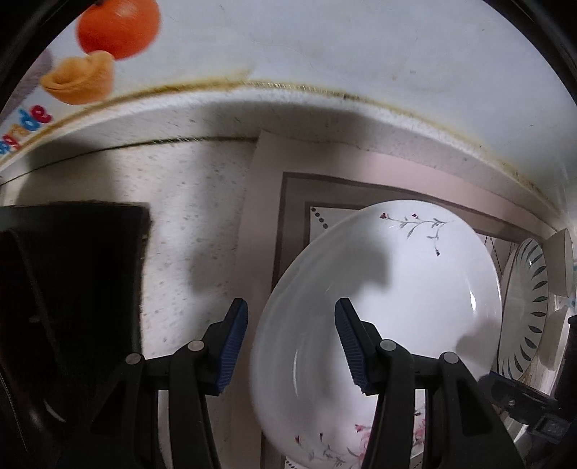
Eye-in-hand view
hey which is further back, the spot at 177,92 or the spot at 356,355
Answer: spot at 177,92
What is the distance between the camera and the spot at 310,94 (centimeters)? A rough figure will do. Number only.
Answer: 15
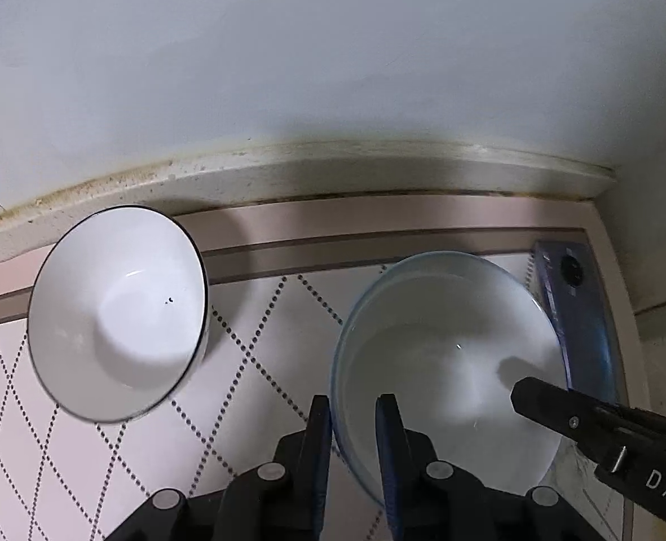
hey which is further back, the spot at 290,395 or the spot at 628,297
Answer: spot at 628,297
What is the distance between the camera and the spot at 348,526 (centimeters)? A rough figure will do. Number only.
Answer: 18
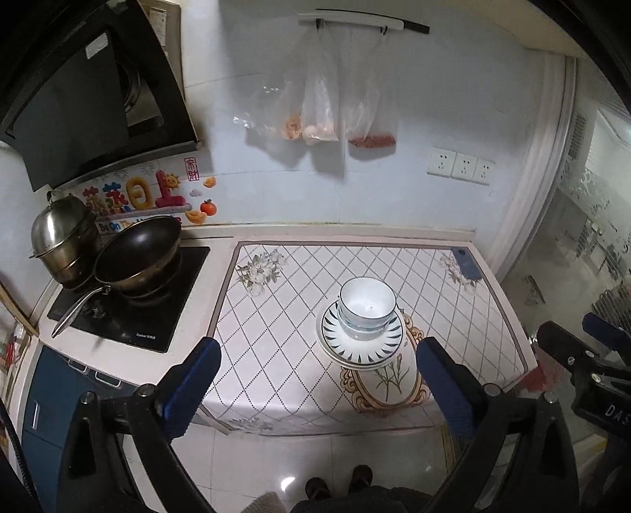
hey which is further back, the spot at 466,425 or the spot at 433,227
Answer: spot at 433,227
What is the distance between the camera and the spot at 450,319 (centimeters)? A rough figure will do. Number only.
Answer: 57
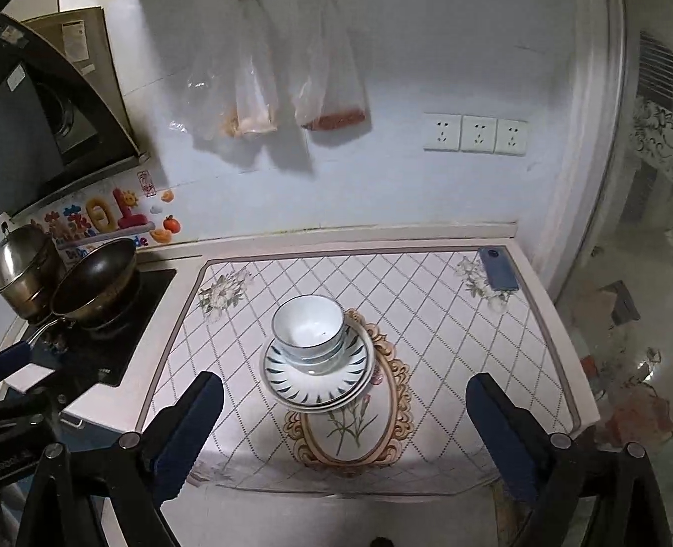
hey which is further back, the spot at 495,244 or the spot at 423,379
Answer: spot at 495,244
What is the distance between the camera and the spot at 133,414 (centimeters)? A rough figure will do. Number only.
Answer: 49
